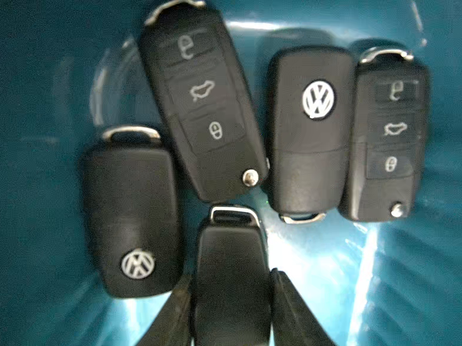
how far is the plain black car key near (392, 82) away from the gripper tips
A rough figure will do.
Close to 104 mm.
